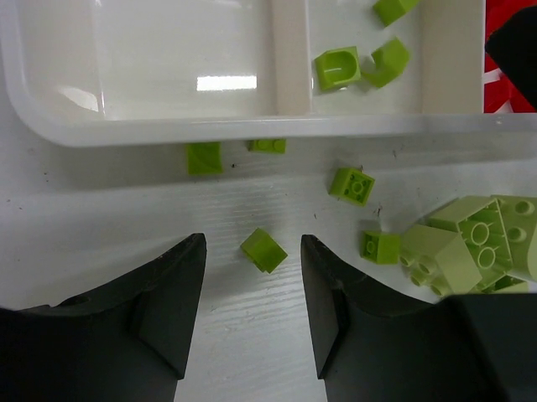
Q1. So in this frame, is the lime green brick at (381, 247) off to the right or the left of the gripper?
A1. Right.

Q2. Moving the lime green brick at (381, 247) horizontally to reach the green lego at (260, 247): right or left?
A2. Left.

